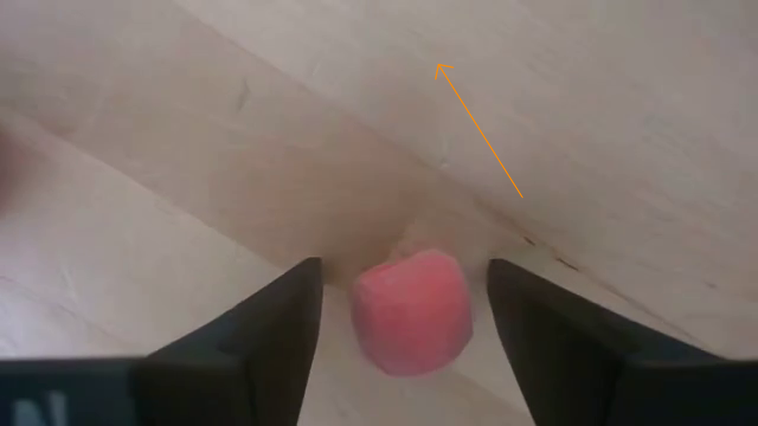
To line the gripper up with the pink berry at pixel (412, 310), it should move 0.0 inches left and 0.5 inches down.
